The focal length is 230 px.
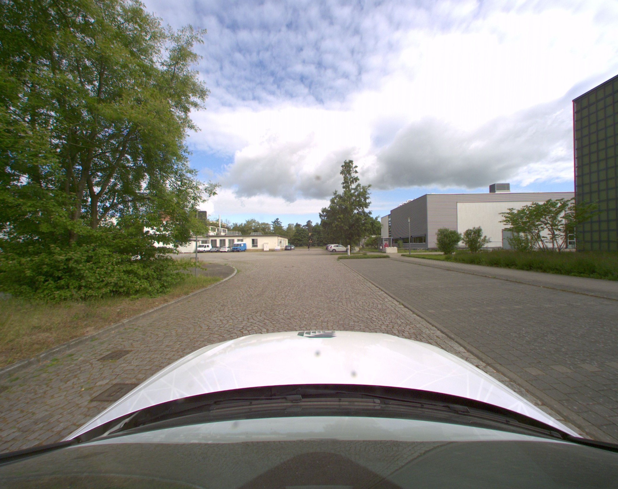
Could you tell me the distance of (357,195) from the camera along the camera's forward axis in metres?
32.3

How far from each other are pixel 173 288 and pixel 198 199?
3.25 m

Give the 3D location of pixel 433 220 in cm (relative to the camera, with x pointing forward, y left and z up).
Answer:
(3486, -1814, 339)

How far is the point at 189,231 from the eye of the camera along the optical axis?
664 cm

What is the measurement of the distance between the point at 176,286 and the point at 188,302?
1472 millimetres

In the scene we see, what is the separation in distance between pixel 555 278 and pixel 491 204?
33274 mm

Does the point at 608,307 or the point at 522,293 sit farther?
the point at 522,293

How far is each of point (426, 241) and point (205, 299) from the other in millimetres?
35235

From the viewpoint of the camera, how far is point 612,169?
43.0 feet

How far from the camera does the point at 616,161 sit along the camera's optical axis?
12.9 metres

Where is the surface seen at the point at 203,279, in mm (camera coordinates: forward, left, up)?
(9893, 4693, -1551)

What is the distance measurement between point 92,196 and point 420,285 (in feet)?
34.2

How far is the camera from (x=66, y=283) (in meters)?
4.99

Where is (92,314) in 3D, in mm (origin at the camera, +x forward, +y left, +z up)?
(4649, 4432, -1407)

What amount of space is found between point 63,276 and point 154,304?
5.94 feet

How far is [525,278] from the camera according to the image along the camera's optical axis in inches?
328

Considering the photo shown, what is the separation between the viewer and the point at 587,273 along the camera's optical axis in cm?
839

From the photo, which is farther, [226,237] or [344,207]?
[226,237]

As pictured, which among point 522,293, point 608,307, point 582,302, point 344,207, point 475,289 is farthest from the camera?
point 344,207

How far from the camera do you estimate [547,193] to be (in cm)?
3469

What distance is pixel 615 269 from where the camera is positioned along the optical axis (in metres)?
7.63

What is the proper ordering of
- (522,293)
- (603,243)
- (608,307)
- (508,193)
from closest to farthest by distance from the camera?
(608,307)
(522,293)
(603,243)
(508,193)

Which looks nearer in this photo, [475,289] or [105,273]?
[105,273]
